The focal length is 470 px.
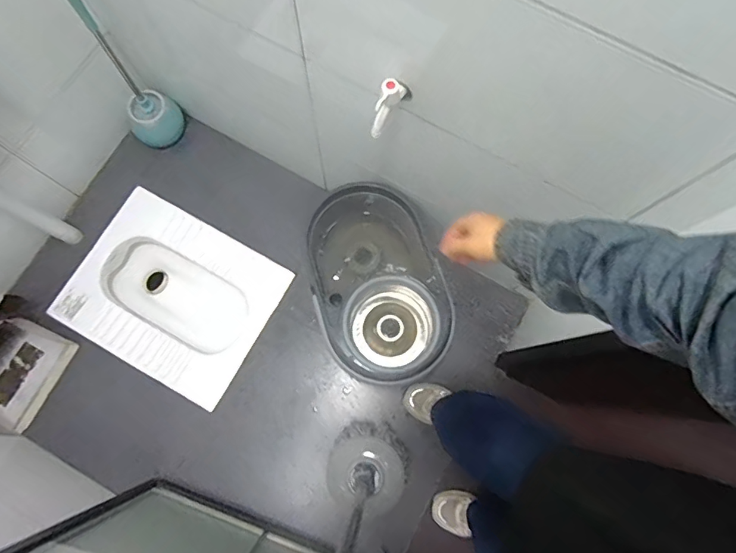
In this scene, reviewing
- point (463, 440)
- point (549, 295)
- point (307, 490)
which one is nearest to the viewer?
point (549, 295)

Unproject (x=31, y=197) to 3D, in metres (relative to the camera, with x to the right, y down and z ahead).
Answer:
(-0.851, -0.199, 1.200)

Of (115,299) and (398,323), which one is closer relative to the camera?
(398,323)

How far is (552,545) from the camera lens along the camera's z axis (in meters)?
0.601

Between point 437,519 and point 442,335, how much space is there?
1.595ft

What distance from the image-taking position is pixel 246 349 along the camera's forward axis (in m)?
1.313

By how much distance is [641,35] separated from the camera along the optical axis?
0.473 metres

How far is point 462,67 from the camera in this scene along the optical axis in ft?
2.228

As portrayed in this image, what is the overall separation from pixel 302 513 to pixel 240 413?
0.301m

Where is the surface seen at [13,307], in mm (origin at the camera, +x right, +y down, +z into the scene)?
(-909, 80, 1216)

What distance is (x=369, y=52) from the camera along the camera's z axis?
0.732 metres

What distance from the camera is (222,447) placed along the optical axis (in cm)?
125.0

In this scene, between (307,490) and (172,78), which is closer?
(307,490)

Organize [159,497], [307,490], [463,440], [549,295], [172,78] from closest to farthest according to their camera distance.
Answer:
[549,295], [463,440], [159,497], [307,490], [172,78]

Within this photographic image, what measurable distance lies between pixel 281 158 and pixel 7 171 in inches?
26.69

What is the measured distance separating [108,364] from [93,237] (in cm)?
41.1

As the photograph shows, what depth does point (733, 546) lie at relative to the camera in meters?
0.437

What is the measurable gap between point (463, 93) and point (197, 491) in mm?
1121

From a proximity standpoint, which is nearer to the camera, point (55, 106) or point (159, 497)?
point (159, 497)

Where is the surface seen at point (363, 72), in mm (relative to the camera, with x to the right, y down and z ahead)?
(-7, -333, 778)

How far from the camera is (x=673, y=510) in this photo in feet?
1.680

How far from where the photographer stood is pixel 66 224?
133.1 centimetres

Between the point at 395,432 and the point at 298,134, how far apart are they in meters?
0.879
